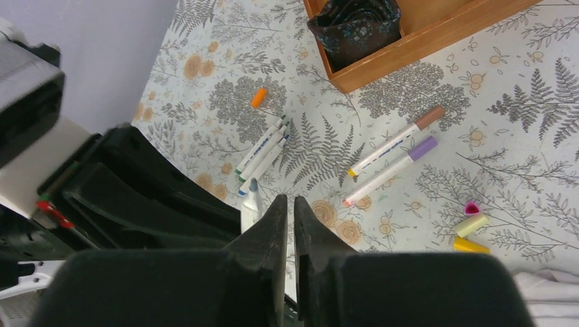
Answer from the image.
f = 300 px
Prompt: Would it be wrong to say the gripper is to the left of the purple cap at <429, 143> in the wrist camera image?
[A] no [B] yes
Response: A

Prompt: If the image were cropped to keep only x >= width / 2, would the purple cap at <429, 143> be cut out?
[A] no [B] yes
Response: A

